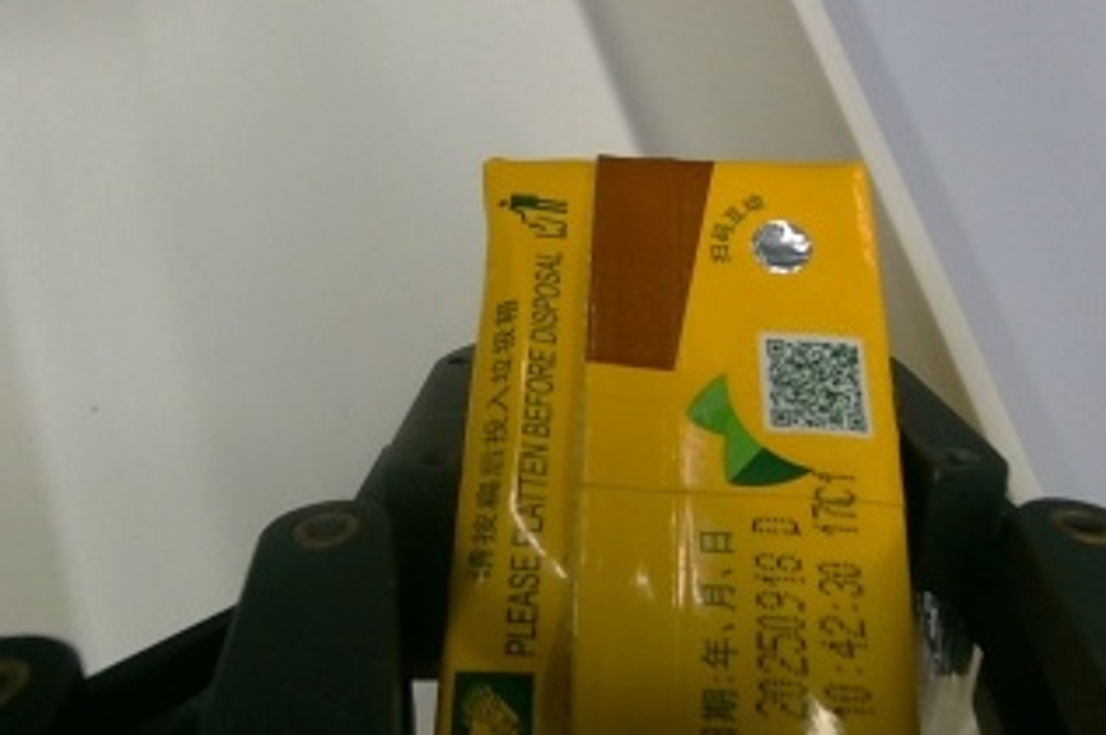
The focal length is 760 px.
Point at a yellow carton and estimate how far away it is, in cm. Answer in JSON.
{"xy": [677, 645], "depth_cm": 6.8}
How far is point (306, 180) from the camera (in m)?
0.205
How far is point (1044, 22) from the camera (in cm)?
22.1
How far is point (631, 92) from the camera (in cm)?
21.1
